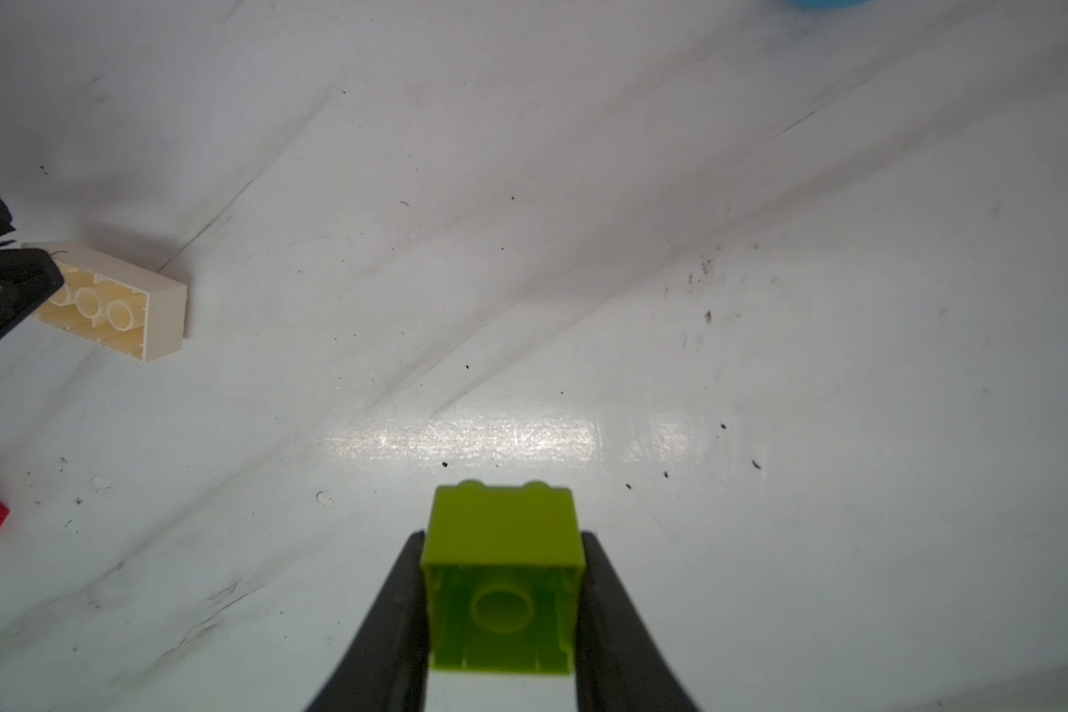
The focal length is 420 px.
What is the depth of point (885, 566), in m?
0.178
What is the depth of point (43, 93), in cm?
18.8
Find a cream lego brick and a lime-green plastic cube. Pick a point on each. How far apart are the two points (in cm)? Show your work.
Cream lego brick: pixel (115, 304), depth ≈ 18.1 cm
Lime-green plastic cube: pixel (502, 554), depth ≈ 8.1 cm
Difference across the image ≈ 17.4 cm
Depth difference = 18.1 − 8.1 = 10.0 cm
Straight-line distance = √(difference across the image² + depth difference²) = √(17.4² + 10.0²) = 20.1 cm
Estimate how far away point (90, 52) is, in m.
0.181
